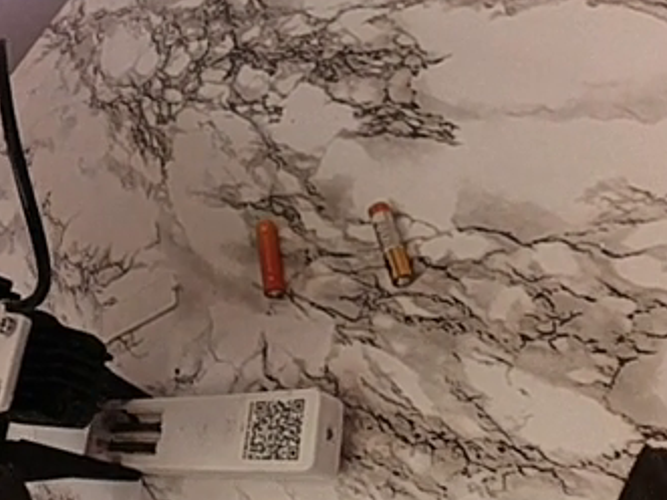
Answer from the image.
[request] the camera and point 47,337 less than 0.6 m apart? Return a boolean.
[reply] true
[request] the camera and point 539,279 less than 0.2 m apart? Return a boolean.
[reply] false
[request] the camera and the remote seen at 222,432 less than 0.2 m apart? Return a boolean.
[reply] false
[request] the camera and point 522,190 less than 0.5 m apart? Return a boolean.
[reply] true
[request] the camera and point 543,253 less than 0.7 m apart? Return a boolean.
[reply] true
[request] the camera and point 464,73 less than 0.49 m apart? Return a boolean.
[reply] true
